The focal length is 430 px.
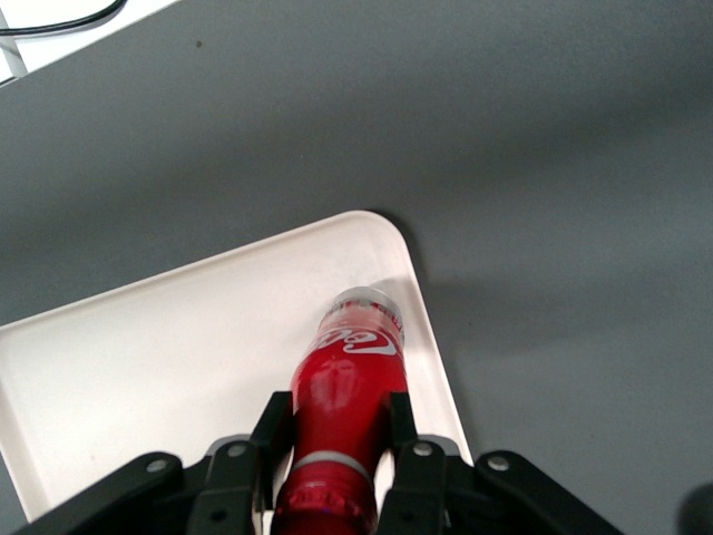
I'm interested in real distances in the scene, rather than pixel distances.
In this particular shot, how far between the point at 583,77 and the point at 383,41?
131mm

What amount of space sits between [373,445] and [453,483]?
3.6cm

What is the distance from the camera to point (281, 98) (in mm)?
296

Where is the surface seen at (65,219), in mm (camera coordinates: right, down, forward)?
(-227, -38, 326)

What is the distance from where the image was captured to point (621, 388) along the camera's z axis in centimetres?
29.4

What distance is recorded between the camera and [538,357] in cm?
29.8

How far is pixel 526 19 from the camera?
0.894ft

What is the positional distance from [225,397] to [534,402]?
0.748 ft

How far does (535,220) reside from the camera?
0.941 feet

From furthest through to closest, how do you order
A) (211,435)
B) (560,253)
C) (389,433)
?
(211,435) > (560,253) > (389,433)

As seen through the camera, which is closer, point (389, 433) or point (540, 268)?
point (389, 433)

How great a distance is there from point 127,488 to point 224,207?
23.9 cm

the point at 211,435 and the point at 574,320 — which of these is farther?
the point at 211,435

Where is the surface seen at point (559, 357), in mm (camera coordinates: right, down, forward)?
(137, 62, 296)

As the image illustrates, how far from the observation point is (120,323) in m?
0.33

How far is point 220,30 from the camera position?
0.29m

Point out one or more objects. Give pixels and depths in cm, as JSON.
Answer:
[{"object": "tray", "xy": [156, 368], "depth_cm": 33.2}, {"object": "bottle", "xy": [344, 385], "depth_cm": 14.8}]

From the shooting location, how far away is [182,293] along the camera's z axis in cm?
32.2
